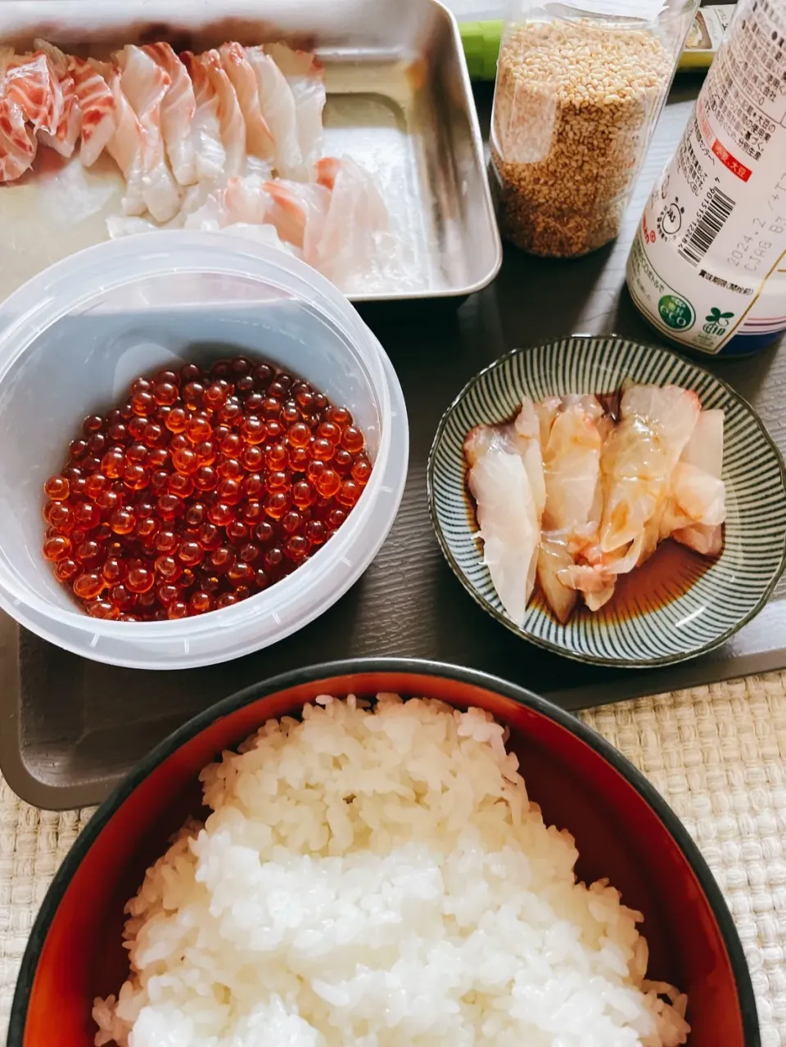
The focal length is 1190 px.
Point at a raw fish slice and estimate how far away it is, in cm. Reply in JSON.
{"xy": [569, 498], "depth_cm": 32.0}
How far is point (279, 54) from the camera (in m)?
0.404
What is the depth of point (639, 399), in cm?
33.1
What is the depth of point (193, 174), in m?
0.384
